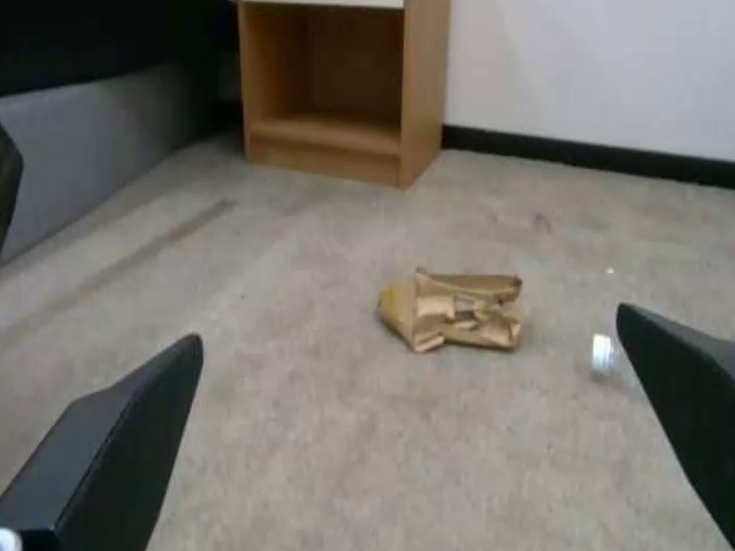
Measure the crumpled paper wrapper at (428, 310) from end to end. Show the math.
Physical size ~ 17.5 cm
Edge pixels: (379, 310), (519, 310)
Size in the image = 519 - 379 = 140 px
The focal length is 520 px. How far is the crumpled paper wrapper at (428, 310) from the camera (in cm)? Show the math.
Distance = focal length * physical size / size in the image = 520 * 17.5 / 140 = 65.0 cm
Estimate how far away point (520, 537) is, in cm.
42.7
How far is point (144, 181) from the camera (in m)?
1.103
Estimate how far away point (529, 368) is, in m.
0.612
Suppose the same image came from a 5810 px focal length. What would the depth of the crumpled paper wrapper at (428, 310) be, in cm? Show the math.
Distance = focal length * physical size / size in the image = 5810 * 17.5 / 140 = 726.2 cm
